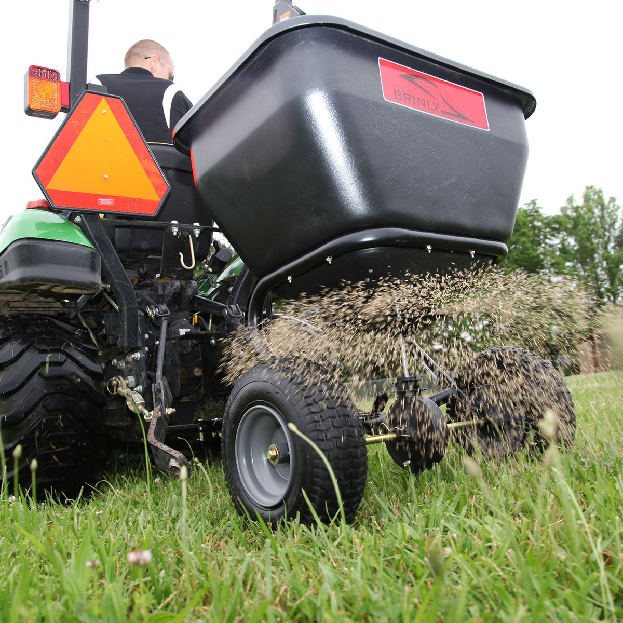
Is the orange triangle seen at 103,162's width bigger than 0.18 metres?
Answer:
Yes
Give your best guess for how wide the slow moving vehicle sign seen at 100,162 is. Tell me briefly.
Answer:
About 0.37 metres across.
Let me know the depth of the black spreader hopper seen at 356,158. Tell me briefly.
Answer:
Looks like 1.83 metres.
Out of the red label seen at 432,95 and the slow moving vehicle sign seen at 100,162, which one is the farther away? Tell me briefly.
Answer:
That would be the slow moving vehicle sign.
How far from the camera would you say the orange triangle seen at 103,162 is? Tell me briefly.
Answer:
Maybe 2.34 metres.
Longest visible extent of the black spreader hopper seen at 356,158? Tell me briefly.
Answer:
Best guess, 0.84 metres.
